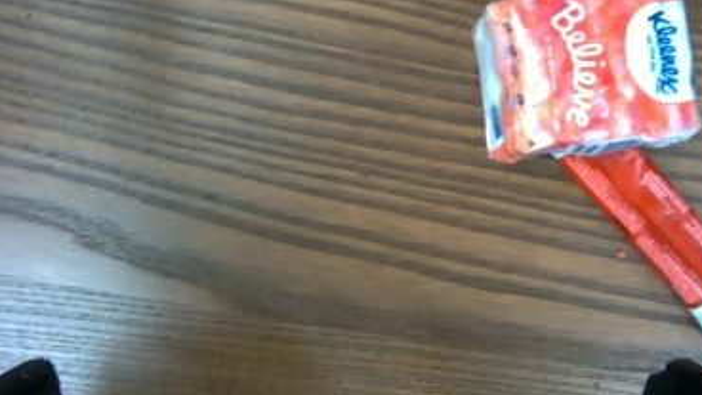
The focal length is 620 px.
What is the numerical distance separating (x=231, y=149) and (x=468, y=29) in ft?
0.348

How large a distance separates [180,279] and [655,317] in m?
0.199

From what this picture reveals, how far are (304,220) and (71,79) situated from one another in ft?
0.360

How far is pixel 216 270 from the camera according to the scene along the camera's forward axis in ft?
0.854

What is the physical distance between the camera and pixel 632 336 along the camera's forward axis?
0.846ft

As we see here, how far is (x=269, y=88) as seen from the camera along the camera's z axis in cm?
24.8

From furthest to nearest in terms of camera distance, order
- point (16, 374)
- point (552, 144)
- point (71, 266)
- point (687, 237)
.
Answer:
point (71, 266) → point (687, 237) → point (552, 144) → point (16, 374)

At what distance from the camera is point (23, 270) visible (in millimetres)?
264

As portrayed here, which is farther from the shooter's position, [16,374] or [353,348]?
[353,348]

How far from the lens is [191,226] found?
258mm

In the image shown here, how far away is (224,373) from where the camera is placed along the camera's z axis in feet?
0.877

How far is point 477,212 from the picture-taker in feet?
0.827

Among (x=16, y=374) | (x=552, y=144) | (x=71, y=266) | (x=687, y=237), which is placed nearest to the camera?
(x=16, y=374)

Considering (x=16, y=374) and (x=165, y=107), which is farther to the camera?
(x=165, y=107)

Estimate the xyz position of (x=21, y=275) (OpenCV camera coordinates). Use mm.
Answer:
(-139, 33, 264)

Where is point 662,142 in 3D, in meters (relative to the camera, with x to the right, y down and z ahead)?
(0.109, -0.019, 0.212)

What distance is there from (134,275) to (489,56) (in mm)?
169

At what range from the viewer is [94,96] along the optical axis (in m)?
0.251

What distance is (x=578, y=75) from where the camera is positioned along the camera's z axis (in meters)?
0.208

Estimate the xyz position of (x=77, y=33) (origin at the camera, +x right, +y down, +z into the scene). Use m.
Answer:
(-0.109, -0.066, 0.247)

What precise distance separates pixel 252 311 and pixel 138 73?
108mm

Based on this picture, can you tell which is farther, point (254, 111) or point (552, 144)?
point (254, 111)

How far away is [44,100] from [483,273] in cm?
19.3
